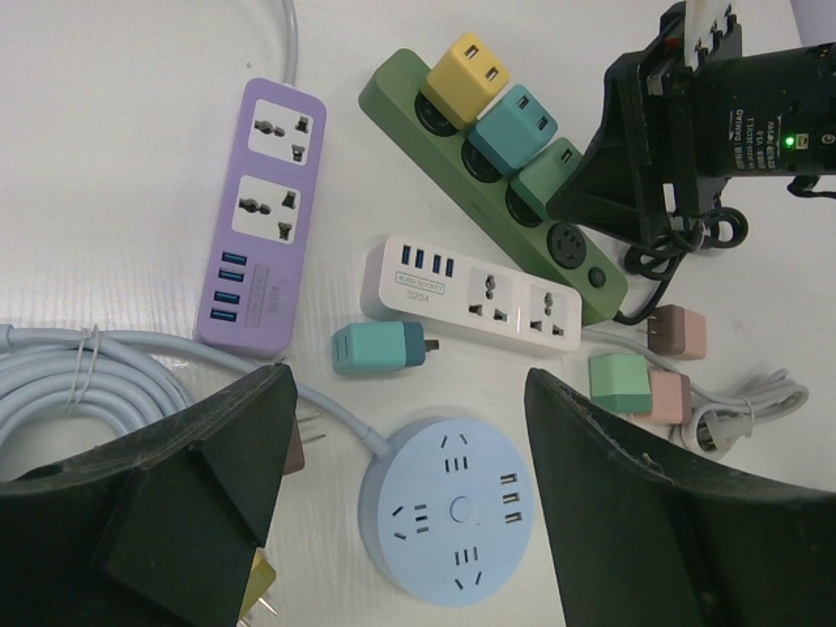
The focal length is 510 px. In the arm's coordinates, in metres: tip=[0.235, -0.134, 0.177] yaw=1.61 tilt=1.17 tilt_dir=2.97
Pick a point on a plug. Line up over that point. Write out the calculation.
Plug: pixel (367, 346)
Where the gripper would land: (286, 404)
Offset right in the image ≈ 0.034 m
Offset up in the image ≈ 0.031 m
Image right, in the arm's axes = (cos(yaw), sin(yaw)) = (cos(1.61), sin(1.61)) = (-0.039, 0.999)
Image up, in the arm's axes = (-sin(yaw), cos(yaw)) = (-0.999, -0.039)
Move = offset right × image right + offset up × image up = 0.034 × (-0.039, 0.999) + 0.031 × (-0.999, -0.039) = (-0.032, 0.033) m
Target = tip + move = (0.235, -0.134) + (-0.032, 0.033) = (0.203, -0.101) m
Length of the move = √((-0.032)² + 0.033²) = 0.046 m
Already lined up (within 0.02 m)? 0.046 ≥ 0.02, so no
